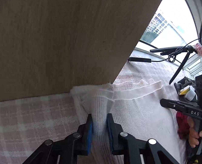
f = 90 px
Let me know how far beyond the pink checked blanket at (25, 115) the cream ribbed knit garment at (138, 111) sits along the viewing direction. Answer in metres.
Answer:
0.068
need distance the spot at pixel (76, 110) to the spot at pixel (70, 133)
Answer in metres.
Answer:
0.032
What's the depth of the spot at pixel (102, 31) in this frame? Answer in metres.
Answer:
0.086
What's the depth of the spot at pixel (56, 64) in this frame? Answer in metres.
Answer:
0.094
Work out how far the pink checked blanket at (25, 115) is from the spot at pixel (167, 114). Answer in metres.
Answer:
0.297
